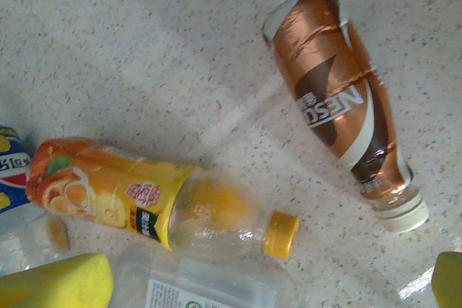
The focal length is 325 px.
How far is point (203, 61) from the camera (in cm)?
27.4
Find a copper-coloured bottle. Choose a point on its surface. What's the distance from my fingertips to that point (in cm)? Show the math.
Where the fingertips would meet: at (270, 268), depth ≈ 9.3 cm
Copper-coloured bottle: at (344, 104), depth ≈ 19.2 cm
Forward = object depth − fingertip depth = 19.2 − 9.3 = 9.9 cm
Right of the fingertips ≈ 4.5 cm
Down from the fingertips ≈ -6.0 cm
Straight-line distance = √(forward² + right² + down²) = √(9.9² + 4.5² + (-6.0)²) = 12.4 cm
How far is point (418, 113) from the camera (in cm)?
23.6
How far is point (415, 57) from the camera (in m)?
0.237
